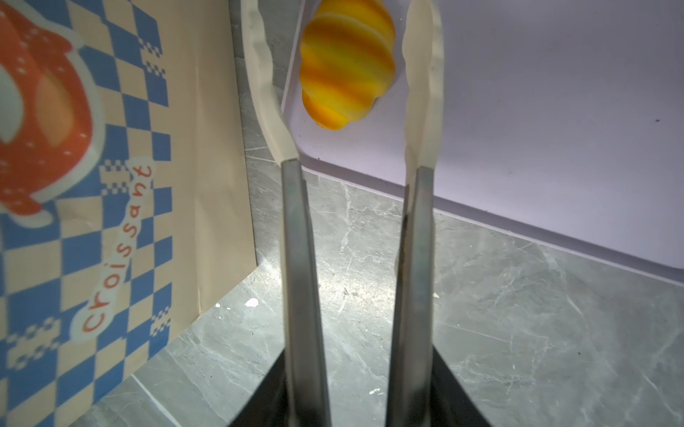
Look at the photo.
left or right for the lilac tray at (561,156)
right
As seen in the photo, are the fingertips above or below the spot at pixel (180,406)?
above
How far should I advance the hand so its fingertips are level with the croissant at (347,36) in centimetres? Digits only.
11.7
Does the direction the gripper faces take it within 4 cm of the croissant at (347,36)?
no
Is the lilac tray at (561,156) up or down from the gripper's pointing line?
up
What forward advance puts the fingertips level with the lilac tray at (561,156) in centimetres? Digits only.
12.7
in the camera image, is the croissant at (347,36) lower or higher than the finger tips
higher
